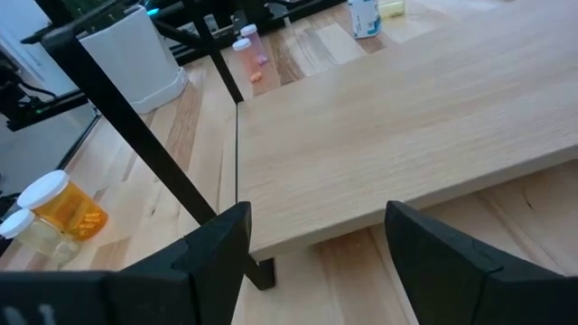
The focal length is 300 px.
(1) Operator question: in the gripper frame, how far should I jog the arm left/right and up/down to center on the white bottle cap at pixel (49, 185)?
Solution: left: 0.246 m; down: 0.063 m
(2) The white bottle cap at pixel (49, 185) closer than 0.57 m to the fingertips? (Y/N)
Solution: Y
